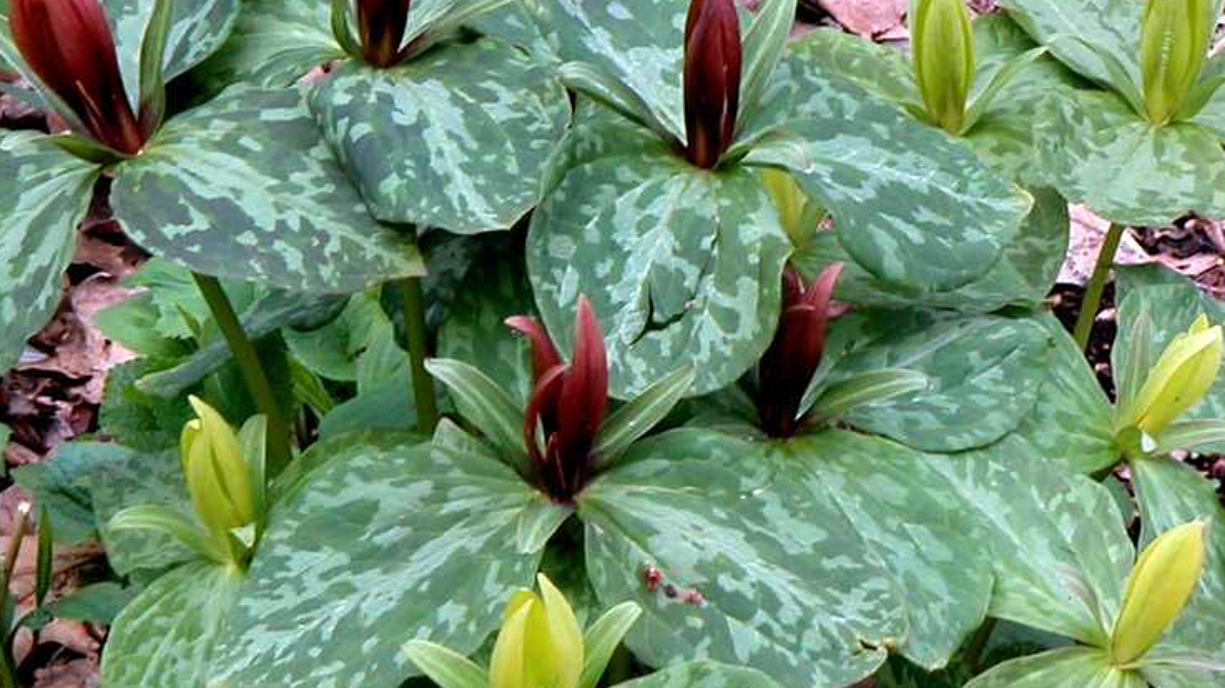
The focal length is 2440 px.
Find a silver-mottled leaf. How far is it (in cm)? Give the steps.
Position in the image: (374, 572)
Endpoints: (215, 685), (514, 474)
Apparent size = √((514 - 215)² + (685 - 474)²) = 366 px
True size ≈ 10.2 cm
Depth = focal length · true size / apparent size = 2440 · 10.2 / 366 = 68.0 cm
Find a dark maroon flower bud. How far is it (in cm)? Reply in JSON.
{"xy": [72, 45], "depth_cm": 68.7}
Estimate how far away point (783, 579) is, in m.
0.675
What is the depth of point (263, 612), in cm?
66.8
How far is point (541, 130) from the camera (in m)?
0.706
